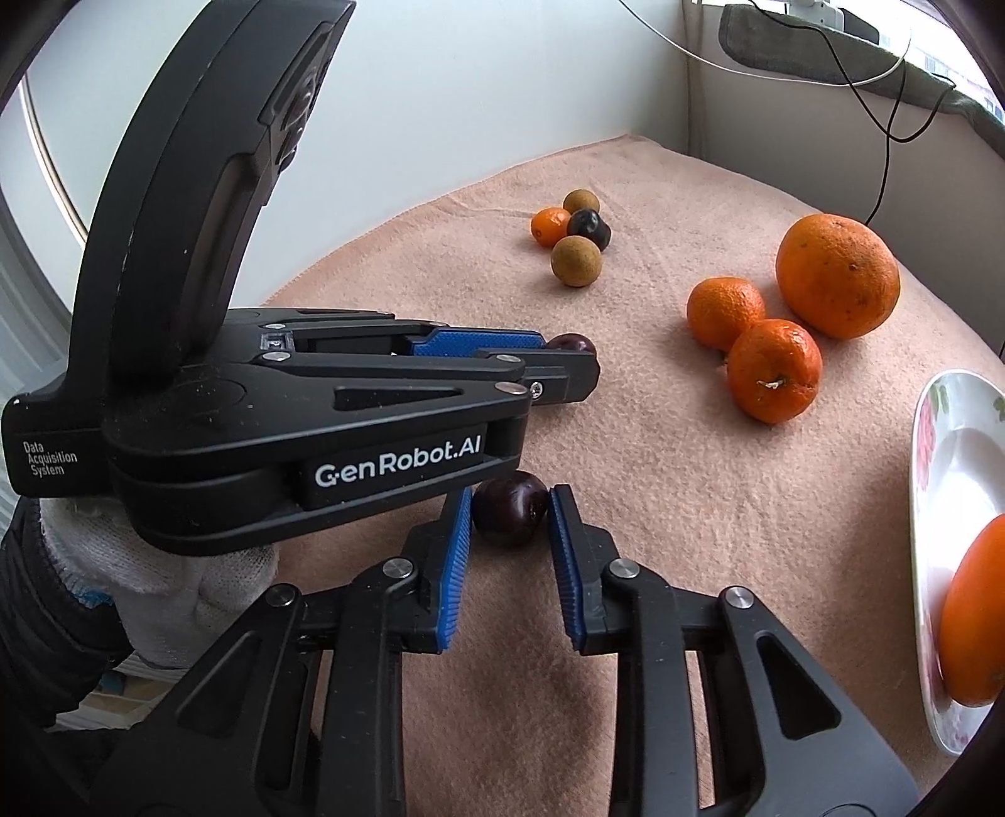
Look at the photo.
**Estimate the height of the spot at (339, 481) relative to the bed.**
It's 0.078 m up.

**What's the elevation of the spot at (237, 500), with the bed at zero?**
It's 0.088 m up.

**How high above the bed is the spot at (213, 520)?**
It's 0.088 m up.

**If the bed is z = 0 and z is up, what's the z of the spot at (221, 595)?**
Its height is 0.041 m.

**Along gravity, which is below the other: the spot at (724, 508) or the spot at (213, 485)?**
It's the spot at (724, 508).

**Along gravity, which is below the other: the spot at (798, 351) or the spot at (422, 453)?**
The spot at (798, 351) is lower.

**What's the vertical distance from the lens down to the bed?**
It's 0.125 m up.

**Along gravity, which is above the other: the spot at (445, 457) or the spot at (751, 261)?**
It's the spot at (445, 457).

